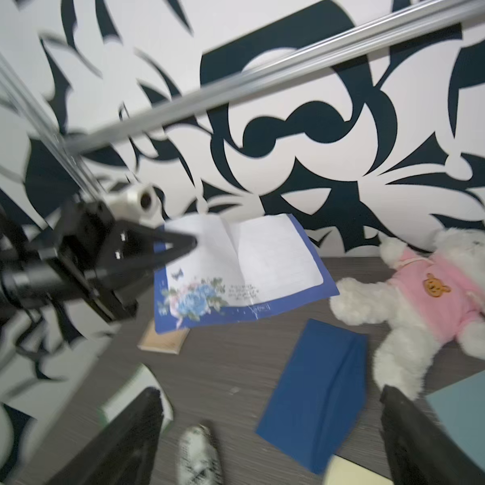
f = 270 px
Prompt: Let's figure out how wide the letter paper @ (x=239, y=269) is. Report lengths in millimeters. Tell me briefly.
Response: Measured across, the letter paper @ (x=239, y=269) comes to 161mm.

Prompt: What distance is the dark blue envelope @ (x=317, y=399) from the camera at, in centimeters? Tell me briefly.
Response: From the viewpoint of this photo, the dark blue envelope @ (x=317, y=399) is 45.2cm away.

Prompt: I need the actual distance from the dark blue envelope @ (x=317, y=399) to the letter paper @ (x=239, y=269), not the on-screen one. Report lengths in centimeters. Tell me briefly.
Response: The distance of the dark blue envelope @ (x=317, y=399) from the letter paper @ (x=239, y=269) is about 30.3cm.

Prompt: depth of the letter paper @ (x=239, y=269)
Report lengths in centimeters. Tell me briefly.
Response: The letter paper @ (x=239, y=269) sits 26.9cm from the camera.

